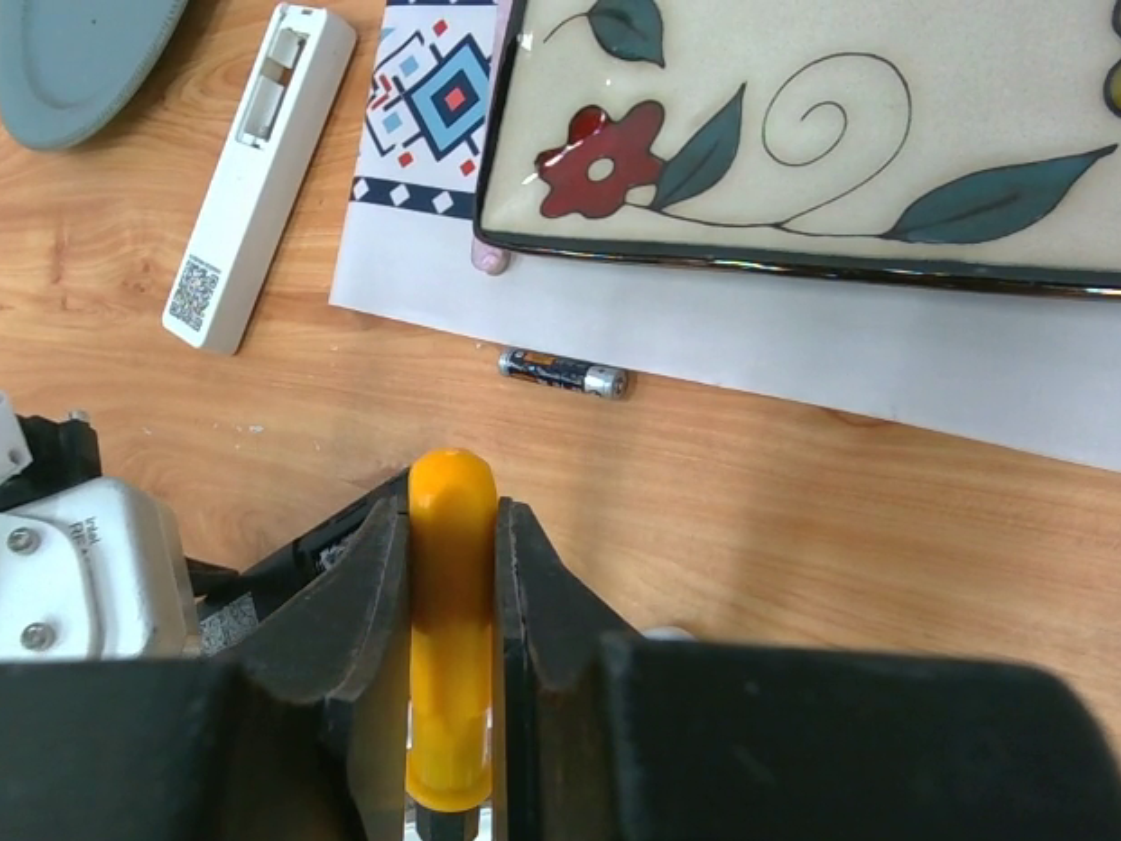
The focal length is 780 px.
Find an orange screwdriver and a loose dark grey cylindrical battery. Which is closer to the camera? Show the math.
Orange screwdriver: at (452, 632), depth ≈ 13.5 cm
Loose dark grey cylindrical battery: at (562, 372), depth ≈ 24.4 cm
Comparison: 13.5 < 24.4
Answer: orange screwdriver
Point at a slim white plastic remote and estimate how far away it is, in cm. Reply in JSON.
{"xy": [251, 163], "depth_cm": 32.3}
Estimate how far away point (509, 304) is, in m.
0.261
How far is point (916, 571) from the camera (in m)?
0.190
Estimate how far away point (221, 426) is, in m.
0.347
